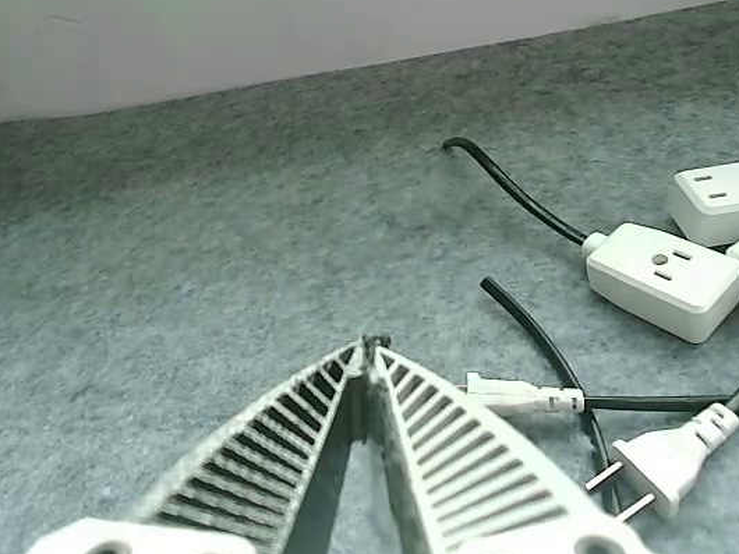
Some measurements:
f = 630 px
Planning a pinch grasp on the socket at pixel x=661, y=281: how wide is it? Round it.
Answer:
approx. 3 centimetres
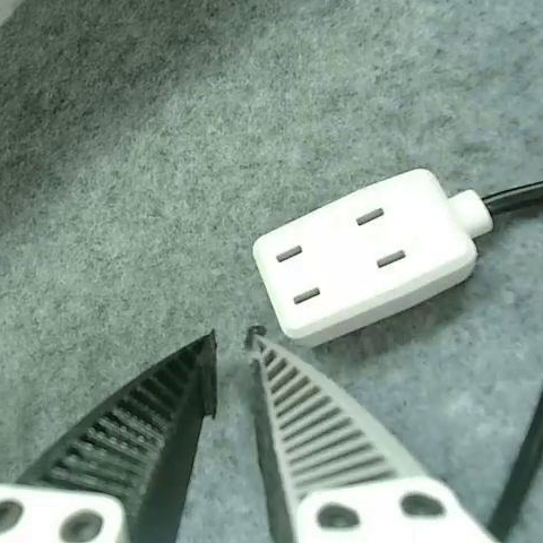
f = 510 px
Planning a pinch grasp on the white outlet socket at pixel x=367, y=255: how wide is it? Round it.
Answer:
approx. 3 centimetres
